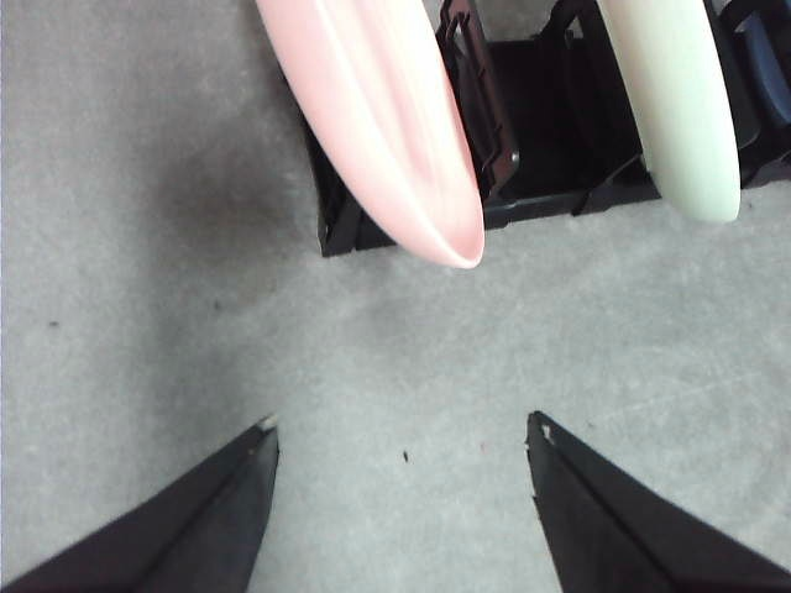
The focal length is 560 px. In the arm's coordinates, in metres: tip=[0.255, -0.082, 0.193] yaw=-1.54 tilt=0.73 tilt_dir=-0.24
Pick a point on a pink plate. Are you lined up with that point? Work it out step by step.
Pink plate: pixel (372, 124)
Spot straight below the gripper: (328, 470)
Error right in the image: about -0.006 m (measured in the arm's xy plane; from this camera angle, the point appears right of the landing spot)
Error up in the image: about 0.089 m
Image right, in the arm's axes = (cos(yaw), sin(yaw)) = (cos(-1.54), sin(-1.54)) = (0.031, -1.000)
Image up, in the arm's axes = (-sin(yaw), cos(yaw)) = (1.000, 0.031)
Move = error right * image right + error up * image up = -0.006 * (0.031, -1.000) + 0.089 * (1.000, 0.031) = (0.089, 0.009) m
Target = tip + move = (0.255, -0.082) + (0.089, 0.009) = (0.344, -0.073) m
Distance to move = sqrt(0.089^2 + 0.009^2) = 0.089 m
Lined up (within 0.02 m)? 0.089 >= 0.02, so no
